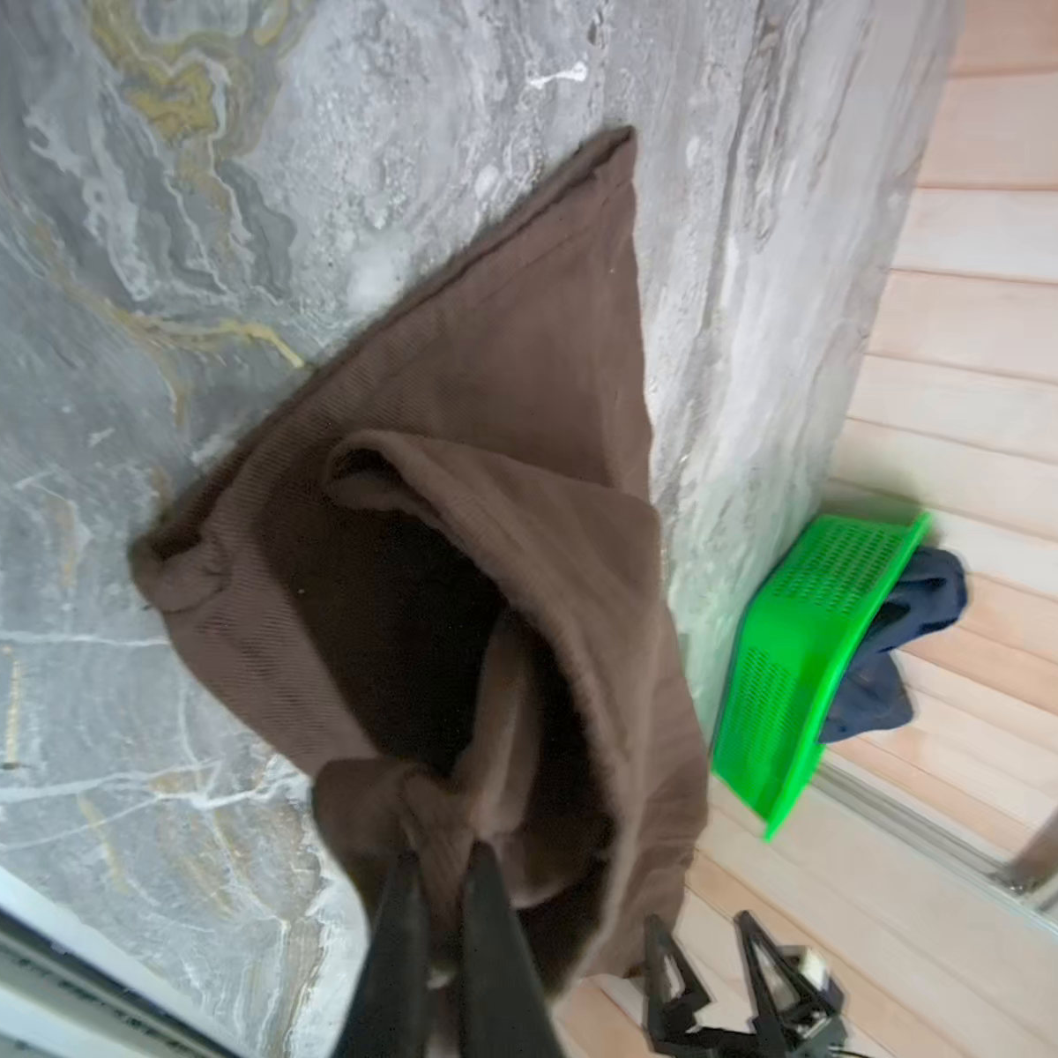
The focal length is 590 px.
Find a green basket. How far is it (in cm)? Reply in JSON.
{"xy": [808, 614], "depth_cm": 56.5}
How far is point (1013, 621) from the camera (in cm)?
64.0
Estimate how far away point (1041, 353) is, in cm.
51.0
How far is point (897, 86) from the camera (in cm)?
38.5
